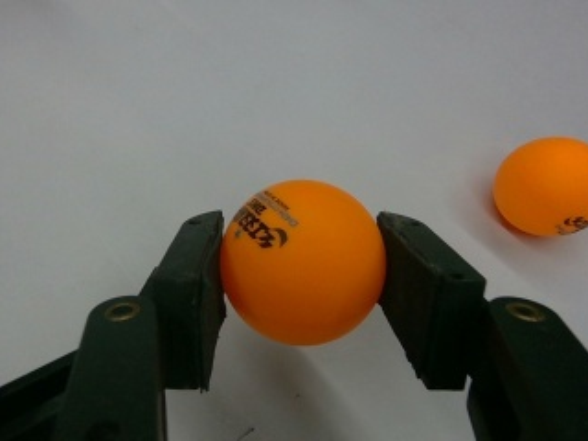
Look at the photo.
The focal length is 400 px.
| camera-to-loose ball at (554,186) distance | 15 centimetres |
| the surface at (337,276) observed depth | 7 centimetres |
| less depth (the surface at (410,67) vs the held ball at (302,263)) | the held ball at (302,263) |
